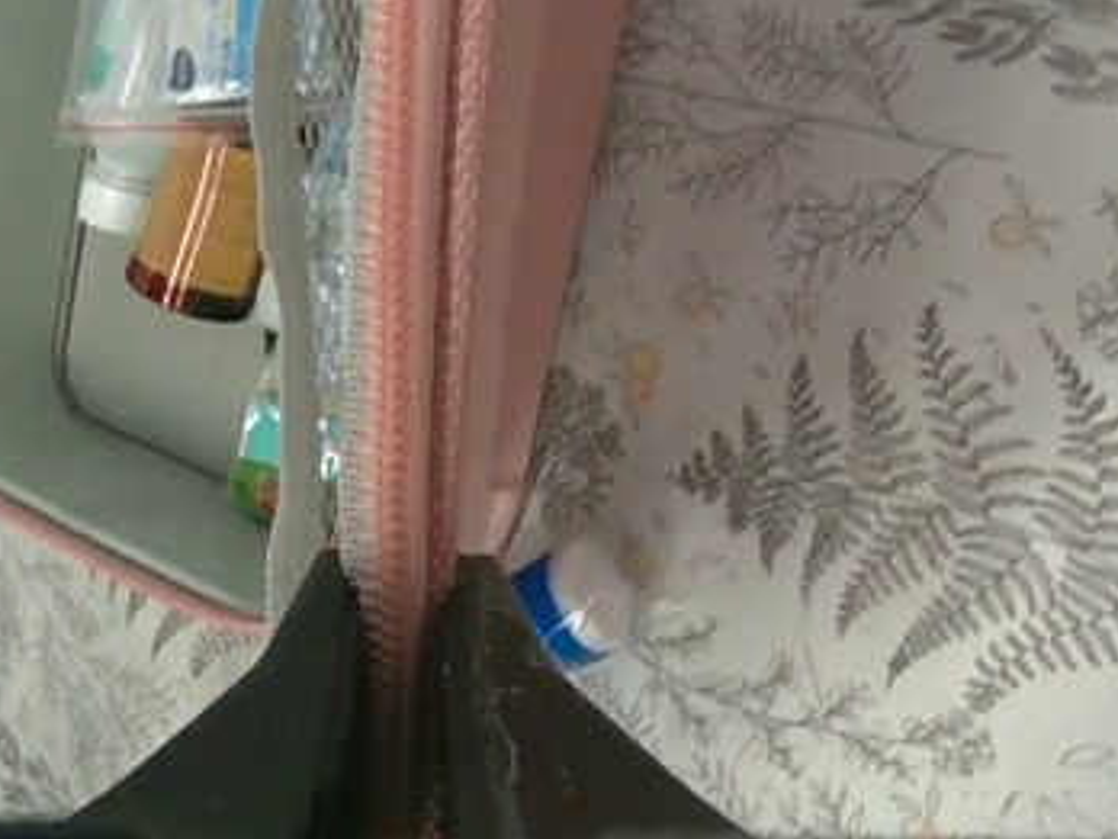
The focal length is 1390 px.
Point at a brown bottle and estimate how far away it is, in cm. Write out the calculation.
Location: (194, 265)
Edges: (194, 139), (194, 316)
Size in pixels = 316 - 139 = 177 px
Real size ≈ 5.8 cm
Depth = focal length × real size / size in pixels = 1390 × 5.8 / 177 = 45.5 cm
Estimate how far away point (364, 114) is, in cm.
12.1
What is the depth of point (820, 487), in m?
0.381
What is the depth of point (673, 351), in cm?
40.5
